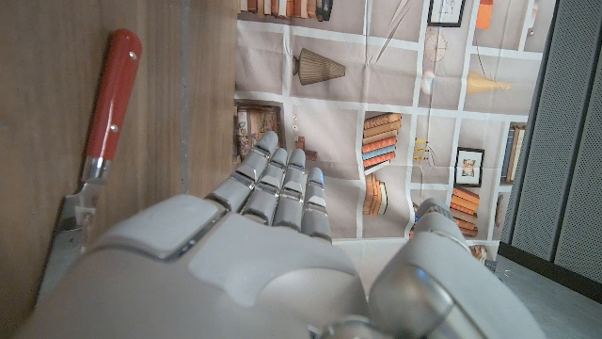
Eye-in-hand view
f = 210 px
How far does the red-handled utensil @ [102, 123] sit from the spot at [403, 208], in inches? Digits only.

26.3

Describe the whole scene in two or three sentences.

A silver and grey robot hand reaches in from the bottom of the photo, beside a wood-look surface with a red-handled metal utensil on it. Behind the hand is a creased backdrop printed with white shelves holding books, picture frames and ornaments. A dark grey perforated panel stands on the right.

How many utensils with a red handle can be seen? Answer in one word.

One

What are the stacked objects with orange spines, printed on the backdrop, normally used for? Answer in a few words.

Reading

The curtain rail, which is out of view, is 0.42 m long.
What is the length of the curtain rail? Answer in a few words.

0.42 m

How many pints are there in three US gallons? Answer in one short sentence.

There are 24 US pints in three US gallons.

